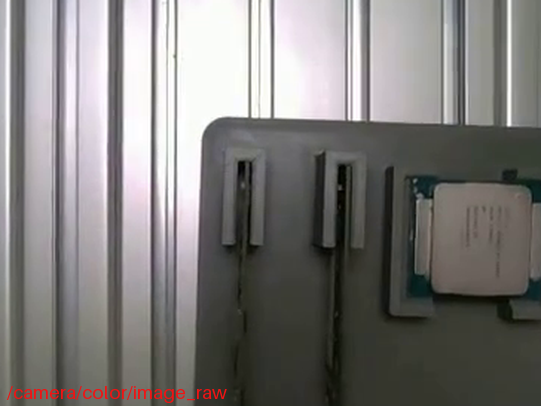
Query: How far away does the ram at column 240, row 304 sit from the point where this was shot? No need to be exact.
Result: 9 inches
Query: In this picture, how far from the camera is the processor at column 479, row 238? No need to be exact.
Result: 9 inches
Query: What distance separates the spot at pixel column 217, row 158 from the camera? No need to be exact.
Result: 9 inches
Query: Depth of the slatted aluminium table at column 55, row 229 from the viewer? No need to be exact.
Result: 9 inches
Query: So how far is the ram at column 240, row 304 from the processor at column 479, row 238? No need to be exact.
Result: 4 inches
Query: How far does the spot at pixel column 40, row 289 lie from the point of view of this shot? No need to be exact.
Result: 9 inches
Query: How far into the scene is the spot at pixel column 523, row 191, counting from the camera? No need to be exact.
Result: 9 inches
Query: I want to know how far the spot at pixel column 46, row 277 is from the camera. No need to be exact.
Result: 9 inches
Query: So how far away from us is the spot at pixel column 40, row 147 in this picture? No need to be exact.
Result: 9 inches
